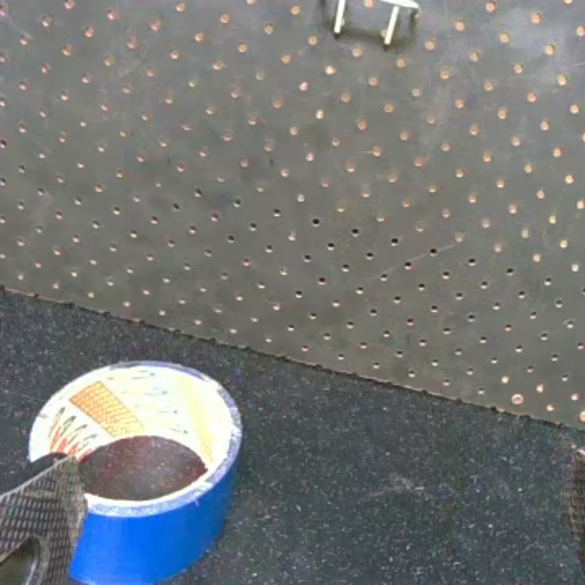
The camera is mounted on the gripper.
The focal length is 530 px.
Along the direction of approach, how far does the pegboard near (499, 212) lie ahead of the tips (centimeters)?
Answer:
Around 24.4 centimeters forward.
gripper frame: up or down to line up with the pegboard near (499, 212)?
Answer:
In the gripper's frame, pointing straight at the pegboard near (499, 212) requires the gripper to move down.
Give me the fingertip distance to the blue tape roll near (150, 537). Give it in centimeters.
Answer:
About 14.4 centimeters from the blue tape roll near (150, 537).
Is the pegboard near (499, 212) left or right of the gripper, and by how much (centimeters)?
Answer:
About 10.3 centimeters right, I think.
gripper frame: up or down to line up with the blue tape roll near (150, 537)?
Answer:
In the gripper frame, pointing straight at the blue tape roll near (150, 537) requires the gripper to move down.
